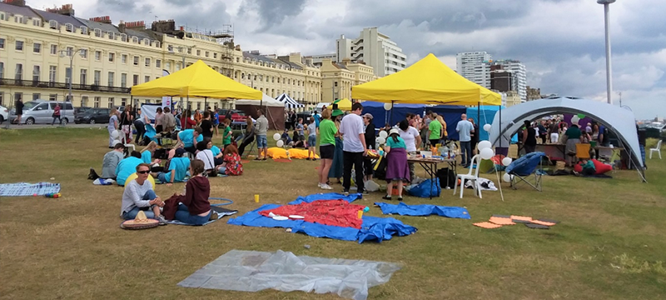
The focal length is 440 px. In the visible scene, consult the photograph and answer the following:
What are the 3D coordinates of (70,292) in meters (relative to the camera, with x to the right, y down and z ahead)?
(-2.30, 1.24, 3.88)

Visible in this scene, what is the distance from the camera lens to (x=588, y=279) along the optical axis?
173 inches

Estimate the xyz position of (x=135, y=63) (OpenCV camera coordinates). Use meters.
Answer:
(-29.14, -12.70, 65.38)

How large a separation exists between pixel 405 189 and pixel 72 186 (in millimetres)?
6870

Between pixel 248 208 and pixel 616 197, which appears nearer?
pixel 248 208

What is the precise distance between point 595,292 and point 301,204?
4.48 m

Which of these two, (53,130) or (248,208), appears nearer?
(248,208)

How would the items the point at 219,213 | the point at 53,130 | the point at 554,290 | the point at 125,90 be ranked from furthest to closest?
the point at 125,90 → the point at 53,130 → the point at 219,213 → the point at 554,290

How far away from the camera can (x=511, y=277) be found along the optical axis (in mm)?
4426

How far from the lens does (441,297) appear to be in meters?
3.88

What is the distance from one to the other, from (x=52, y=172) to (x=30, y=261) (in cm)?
716

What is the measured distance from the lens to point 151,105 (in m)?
27.2

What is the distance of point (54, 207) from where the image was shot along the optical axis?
721 centimetres

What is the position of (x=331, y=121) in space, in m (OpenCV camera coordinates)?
(-0.03, -0.62, 9.57)

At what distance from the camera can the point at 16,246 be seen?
16.9 ft

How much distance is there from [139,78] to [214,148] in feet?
201

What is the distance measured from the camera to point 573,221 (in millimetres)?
6969

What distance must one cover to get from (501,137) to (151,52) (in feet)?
208

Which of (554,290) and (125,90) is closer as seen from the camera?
(554,290)

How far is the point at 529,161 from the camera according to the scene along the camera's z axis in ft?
30.9

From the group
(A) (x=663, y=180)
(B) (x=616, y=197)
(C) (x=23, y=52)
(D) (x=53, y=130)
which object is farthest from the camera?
(C) (x=23, y=52)

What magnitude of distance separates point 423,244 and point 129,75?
6774cm

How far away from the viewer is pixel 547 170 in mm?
13742
